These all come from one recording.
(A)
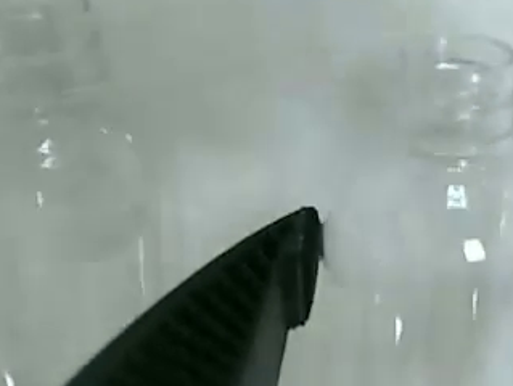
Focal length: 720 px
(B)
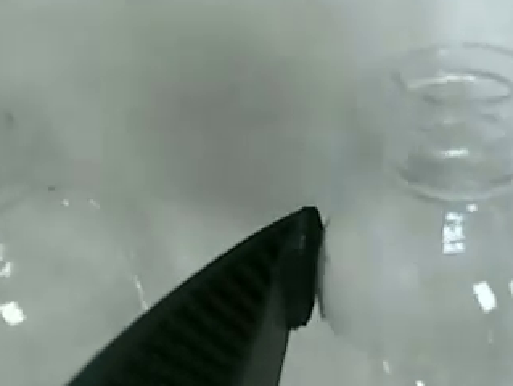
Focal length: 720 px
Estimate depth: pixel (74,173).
13.3 cm.
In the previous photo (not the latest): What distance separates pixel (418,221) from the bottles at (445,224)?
0.5 cm.
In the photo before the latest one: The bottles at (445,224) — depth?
14.0 cm.
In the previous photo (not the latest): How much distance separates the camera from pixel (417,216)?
14.1 cm.
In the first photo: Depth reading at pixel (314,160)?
13.9 cm.
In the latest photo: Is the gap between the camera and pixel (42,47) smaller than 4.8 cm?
No.
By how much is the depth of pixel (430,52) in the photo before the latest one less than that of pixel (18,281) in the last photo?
2.4 cm.
